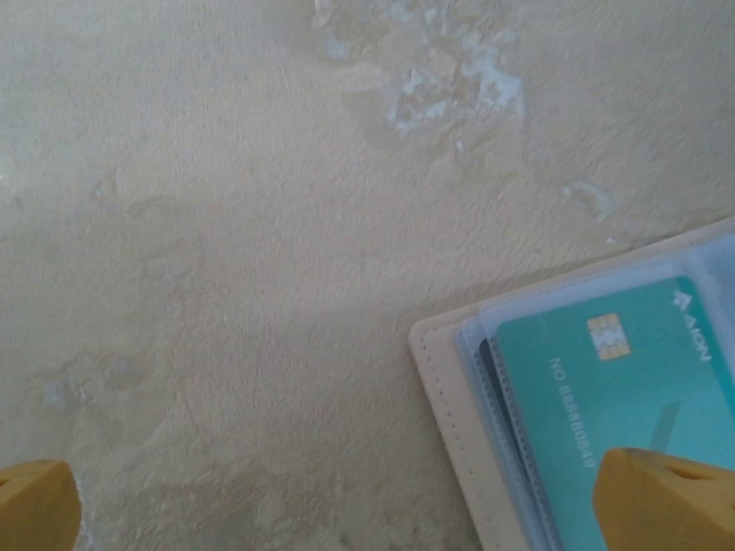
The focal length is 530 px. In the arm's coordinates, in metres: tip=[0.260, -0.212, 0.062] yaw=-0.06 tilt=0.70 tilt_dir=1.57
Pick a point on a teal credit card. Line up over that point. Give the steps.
Teal credit card: pixel (621, 369)
Spot straight below the gripper: (338, 456)
Gap right in the image ≈ 0.072 m
Gap up in the image ≈ 0.022 m
Image right, in the arm's axes = (cos(yaw), sin(yaw)) = (cos(-0.06), sin(-0.06)) = (0.998, -0.060)
Image up, in the arm's axes = (-sin(yaw), cos(yaw)) = (0.060, 0.998)
Move = gap right × image right + gap up × image up = 0.072 × (0.998, -0.060) + 0.022 × (0.060, 0.998) = (0.073, 0.018) m
Goal = tip + move = (0.260, -0.212) + (0.073, 0.018) = (0.333, -0.194) m
Distance to move = √(0.073² + 0.018²) = 0.075 m
Lined up before moving (within 0.02 m)? 0.075 ≥ 0.02, so no
